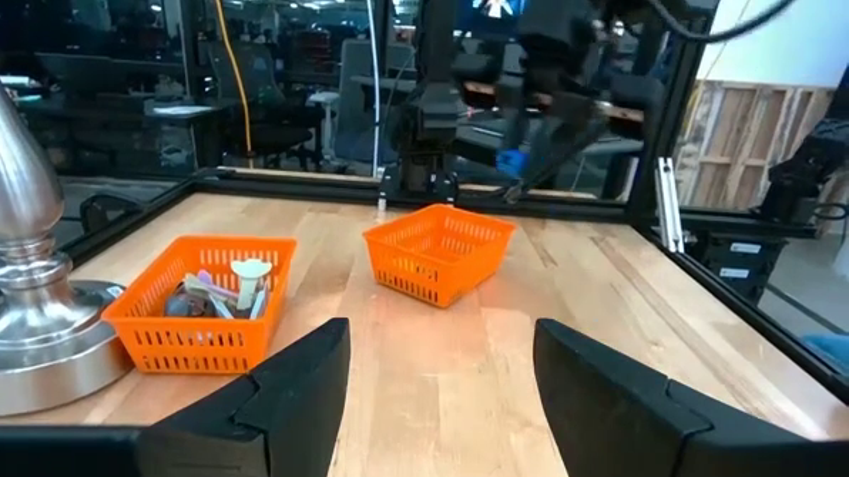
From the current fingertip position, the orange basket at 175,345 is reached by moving seventeen centimetres left, twelve centimetres down and nineteen centimetres forward.
